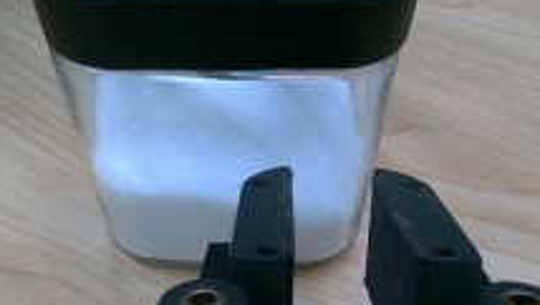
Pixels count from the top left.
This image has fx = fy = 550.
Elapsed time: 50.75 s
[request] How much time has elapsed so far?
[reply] 50.75 seconds have elapsed.
[request] What's the distance from my viewpoint to the spot at pixel [132, 276]?
[reply] I'd estimate 14.7 cm.
[request] Depth to the spot at pixel [500, 223], please.
[reply] Roughly 16.2 cm from the viewpoint.
[request] is the jar located at [220, 84] further away than 20 cm from cam
[reply] No
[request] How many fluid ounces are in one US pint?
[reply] 16 US fluid ounces.
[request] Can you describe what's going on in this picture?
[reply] A clear container with a black lid stands on a light wood-grain surface, holding something white. Two black gripper fingers reach in from the bottom of the view, in front of the container and to its right.
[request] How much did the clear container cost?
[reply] Can't tell from the photo.
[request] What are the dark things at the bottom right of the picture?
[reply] They are the black fingers of a gripper.
[request] Say the depth of the spot at pixel [488, 223].
[reply] The spot at pixel [488, 223] sits about 16.2 cm away.
